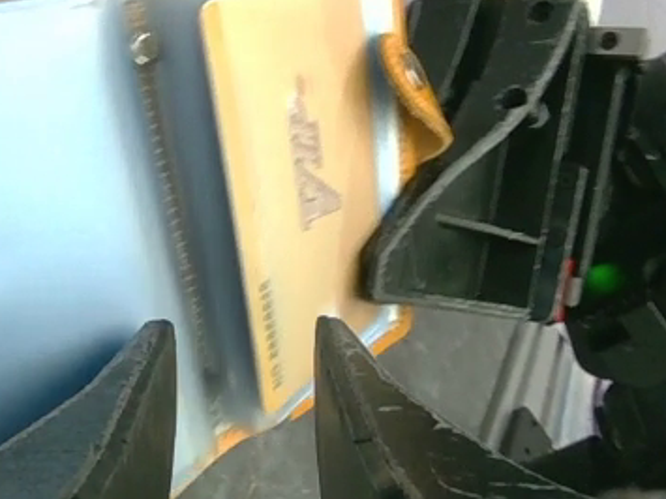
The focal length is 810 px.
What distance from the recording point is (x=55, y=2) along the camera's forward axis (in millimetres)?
131

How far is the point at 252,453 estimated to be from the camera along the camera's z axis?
0.367 metres

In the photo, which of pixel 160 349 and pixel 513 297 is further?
pixel 513 297

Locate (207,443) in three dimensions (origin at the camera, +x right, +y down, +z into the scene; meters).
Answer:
(-0.026, 0.040, 0.166)

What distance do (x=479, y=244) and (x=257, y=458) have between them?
170 millimetres

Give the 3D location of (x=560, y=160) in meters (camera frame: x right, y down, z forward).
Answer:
(0.068, -0.027, 0.254)

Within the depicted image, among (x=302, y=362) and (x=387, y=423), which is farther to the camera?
(x=302, y=362)

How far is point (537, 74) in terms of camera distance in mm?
240

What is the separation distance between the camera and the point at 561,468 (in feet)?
1.705

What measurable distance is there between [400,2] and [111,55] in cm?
8.8

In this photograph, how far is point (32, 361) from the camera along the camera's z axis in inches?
5.01

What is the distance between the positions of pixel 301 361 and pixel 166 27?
7.6 centimetres

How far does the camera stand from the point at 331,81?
0.177 meters

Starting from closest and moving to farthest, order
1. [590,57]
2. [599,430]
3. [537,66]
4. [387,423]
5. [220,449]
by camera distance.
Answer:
[387,423] < [220,449] < [537,66] < [590,57] < [599,430]

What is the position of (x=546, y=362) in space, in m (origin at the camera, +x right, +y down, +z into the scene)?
(0.186, 0.100, 0.738)

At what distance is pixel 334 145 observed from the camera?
0.182 m

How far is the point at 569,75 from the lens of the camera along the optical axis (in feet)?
0.827

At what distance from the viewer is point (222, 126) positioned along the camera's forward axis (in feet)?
0.487

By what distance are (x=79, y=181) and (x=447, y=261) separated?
12.3 centimetres

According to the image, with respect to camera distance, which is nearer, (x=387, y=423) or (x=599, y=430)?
(x=387, y=423)

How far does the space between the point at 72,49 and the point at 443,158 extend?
11.4cm

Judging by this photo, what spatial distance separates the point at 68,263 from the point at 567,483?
17.32 inches

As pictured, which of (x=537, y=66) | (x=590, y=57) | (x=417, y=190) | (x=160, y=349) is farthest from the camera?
(x=590, y=57)
